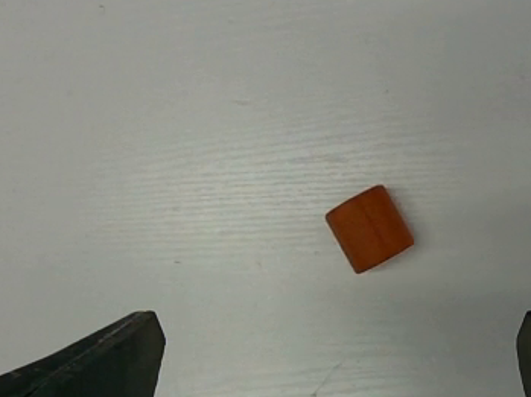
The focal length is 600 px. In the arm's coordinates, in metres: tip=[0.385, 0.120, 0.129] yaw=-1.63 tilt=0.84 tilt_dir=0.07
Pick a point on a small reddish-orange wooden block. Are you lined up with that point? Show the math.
Small reddish-orange wooden block: pixel (368, 228)
Going straight down, the gripper lands at: (380, 281)
Error right in the image ≈ -0.002 m
Error up in the image ≈ 0.024 m
Image right, in the arm's axes = (cos(yaw), sin(yaw)) = (cos(-1.63), sin(-1.63)) = (-0.059, -0.998)
Image up, in the arm's axes = (-sin(yaw), cos(yaw)) = (0.998, -0.059)
Move = error right * image right + error up * image up = -0.002 * (-0.059, -0.998) + 0.024 * (0.998, -0.059) = (0.024, 0.001) m
Target = tip + move = (0.385, 0.120) + (0.024, 0.001) = (0.409, 0.121) m
Distance to move = sqrt(0.024^2 + 0.001^2) = 0.024 m
Lined up (within 0.02 m)? 0.024 >= 0.02, so no
